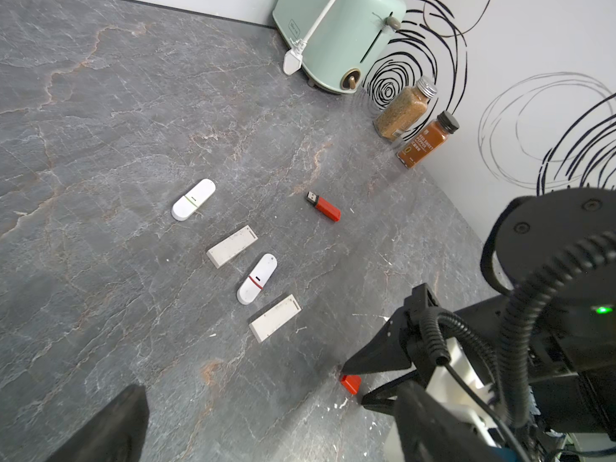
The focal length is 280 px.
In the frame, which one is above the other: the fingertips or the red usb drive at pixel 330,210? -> In the frame, the red usb drive at pixel 330,210 is above the fingertips.
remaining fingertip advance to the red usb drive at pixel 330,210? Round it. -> Still 0.29m.
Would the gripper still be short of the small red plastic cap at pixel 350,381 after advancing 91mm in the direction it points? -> Yep.
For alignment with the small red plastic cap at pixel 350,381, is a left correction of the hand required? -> Nope.
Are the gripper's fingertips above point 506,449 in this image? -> Yep.
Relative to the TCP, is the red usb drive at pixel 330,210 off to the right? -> Yep.
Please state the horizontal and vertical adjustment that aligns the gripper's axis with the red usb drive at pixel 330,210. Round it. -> Shift 0.08m right and 0.06m down.
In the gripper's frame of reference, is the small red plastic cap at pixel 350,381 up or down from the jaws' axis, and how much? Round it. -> It's 0.15m down in the gripper's frame.
